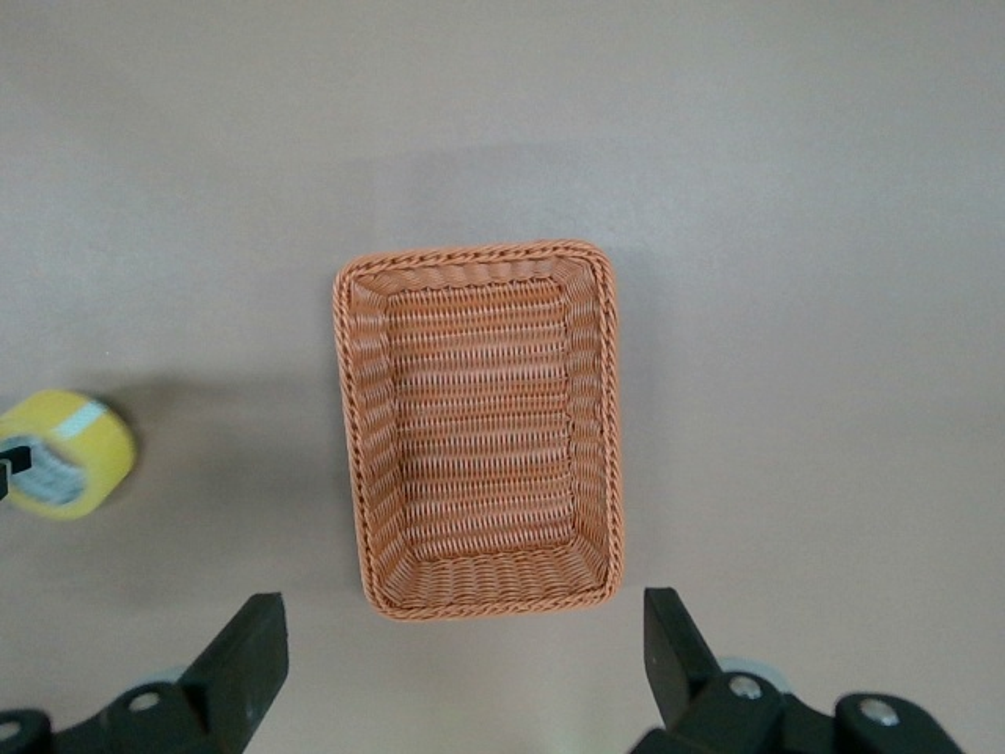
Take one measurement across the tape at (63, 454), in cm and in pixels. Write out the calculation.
Actual size ~ 12.0 cm
Edge pixels: (68, 390), (68, 519)
Size in pixels = 519 - 390 = 129 px
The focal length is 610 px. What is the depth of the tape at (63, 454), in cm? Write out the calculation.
Depth = focal length * actual size / size in pixels = 610 * 12.0 / 129 = 56.7 cm
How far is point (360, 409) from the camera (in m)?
0.543
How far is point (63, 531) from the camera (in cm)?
60.6
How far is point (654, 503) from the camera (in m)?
0.607
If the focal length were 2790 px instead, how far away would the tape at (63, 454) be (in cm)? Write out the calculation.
Depth = focal length * actual size / size in pixels = 2790 * 12.0 / 129 = 259.5 cm
